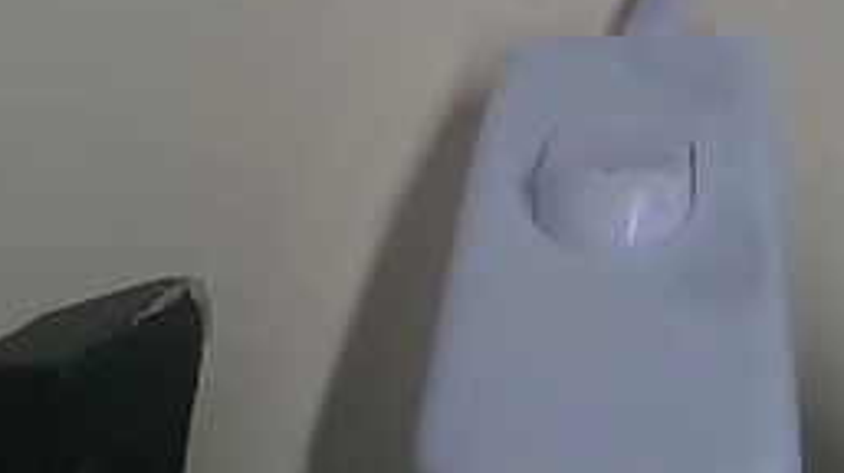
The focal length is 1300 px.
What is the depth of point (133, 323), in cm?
8.8
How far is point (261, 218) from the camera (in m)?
0.12
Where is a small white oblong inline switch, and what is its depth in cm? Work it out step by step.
Pixel: (619, 175)
Edge pixels: (533, 185), (694, 185)
Apparent span = 694 − 533 = 161 px
Physical span ≈ 1.3 cm
Depth = focal length × physical span / apparent span = 1300 × 1.3 / 161 = 10.5 cm
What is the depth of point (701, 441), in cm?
8.7
